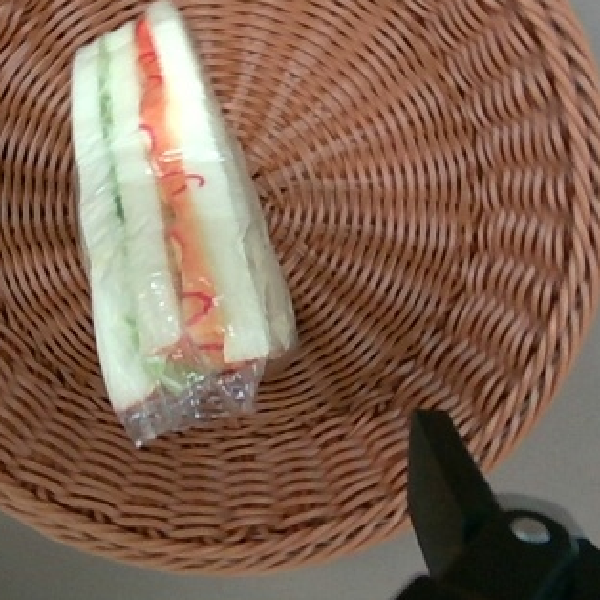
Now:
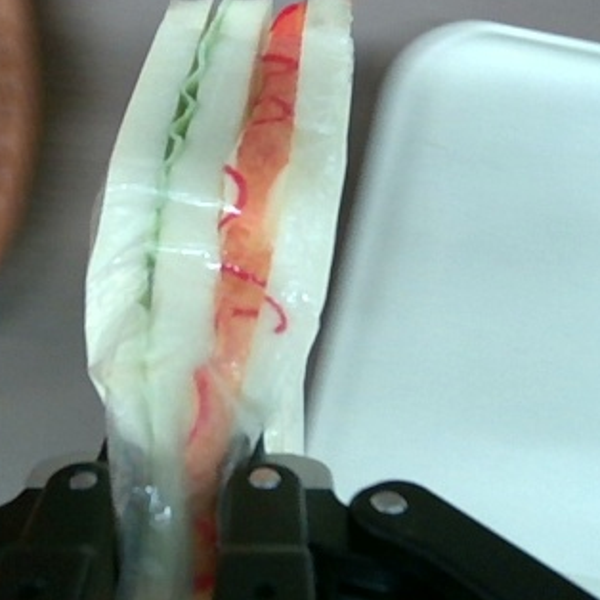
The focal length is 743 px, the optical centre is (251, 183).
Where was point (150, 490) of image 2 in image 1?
moved
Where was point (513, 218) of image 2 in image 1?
out of view
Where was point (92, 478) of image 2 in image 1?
on the gripper
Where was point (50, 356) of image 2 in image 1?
hidden
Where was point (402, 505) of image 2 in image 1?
on the gripper
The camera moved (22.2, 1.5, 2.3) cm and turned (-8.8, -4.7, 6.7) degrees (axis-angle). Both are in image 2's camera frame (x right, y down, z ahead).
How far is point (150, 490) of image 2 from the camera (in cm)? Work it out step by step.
Same point in image 1: it moved, so can't triangulate
Depth ≈ 12.0 cm
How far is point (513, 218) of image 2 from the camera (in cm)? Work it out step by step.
Same point in image 1: out of view, so can't triangulate
Depth ≈ 30.4 cm
